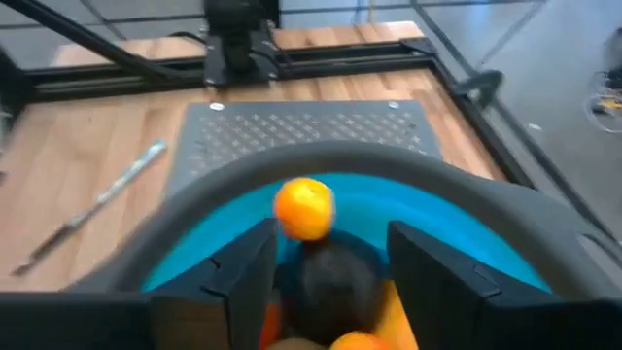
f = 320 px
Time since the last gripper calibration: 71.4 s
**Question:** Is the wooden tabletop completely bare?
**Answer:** No, there are things on it

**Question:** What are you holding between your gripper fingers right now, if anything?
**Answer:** Nothing that I can see

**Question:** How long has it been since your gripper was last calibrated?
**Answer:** 71.4 s

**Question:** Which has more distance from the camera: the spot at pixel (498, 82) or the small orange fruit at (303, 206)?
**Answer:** spot at pixel (498, 82)

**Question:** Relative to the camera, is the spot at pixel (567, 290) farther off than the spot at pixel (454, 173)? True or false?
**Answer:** false

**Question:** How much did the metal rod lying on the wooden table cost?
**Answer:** I can't tell its price from a photo.

